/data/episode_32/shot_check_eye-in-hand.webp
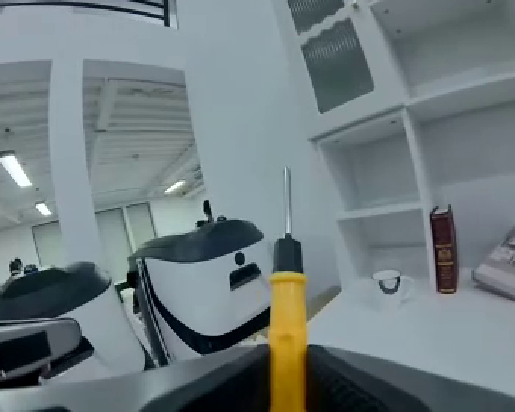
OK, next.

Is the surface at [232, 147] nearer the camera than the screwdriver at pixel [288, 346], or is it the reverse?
the screwdriver at pixel [288, 346]
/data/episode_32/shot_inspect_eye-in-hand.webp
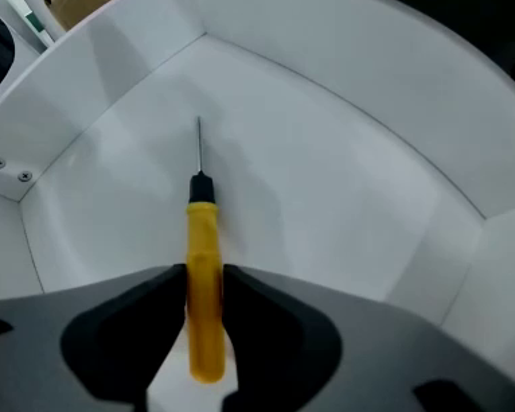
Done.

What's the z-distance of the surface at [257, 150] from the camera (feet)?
approximately 0.4 feet
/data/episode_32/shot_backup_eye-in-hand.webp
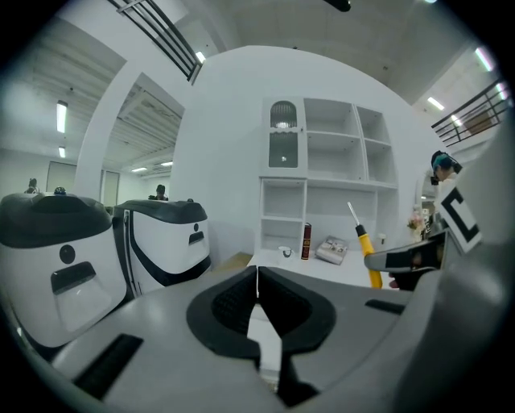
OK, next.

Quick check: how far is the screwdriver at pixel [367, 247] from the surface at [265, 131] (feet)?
approximately 2.8 feet
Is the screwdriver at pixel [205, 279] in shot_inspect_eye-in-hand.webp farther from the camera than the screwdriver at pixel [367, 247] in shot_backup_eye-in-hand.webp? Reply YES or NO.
NO
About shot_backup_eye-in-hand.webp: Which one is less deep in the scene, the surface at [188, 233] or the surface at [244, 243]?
the surface at [188, 233]
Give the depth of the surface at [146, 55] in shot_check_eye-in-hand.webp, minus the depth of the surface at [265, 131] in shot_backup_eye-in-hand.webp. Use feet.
2.9 feet
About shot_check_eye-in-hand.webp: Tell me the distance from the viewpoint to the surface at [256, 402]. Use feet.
approximately 0.3 feet
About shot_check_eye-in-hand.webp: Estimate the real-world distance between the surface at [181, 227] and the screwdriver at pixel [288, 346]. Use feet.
approximately 18.6 feet
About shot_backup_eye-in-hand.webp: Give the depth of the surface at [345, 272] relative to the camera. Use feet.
approximately 1.7 feet
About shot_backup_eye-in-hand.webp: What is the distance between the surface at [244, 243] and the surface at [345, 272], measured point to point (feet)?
approximately 2.6 feet
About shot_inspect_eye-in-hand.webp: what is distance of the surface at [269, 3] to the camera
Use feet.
approximately 0.3 feet
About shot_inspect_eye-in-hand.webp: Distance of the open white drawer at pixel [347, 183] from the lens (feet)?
approximately 0.4 feet
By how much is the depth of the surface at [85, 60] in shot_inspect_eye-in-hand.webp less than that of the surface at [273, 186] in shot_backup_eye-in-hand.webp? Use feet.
2.8 feet
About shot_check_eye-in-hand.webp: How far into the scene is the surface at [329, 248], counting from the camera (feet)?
approximately 3.3 feet
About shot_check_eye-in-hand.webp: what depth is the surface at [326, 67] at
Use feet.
approximately 2.0 feet
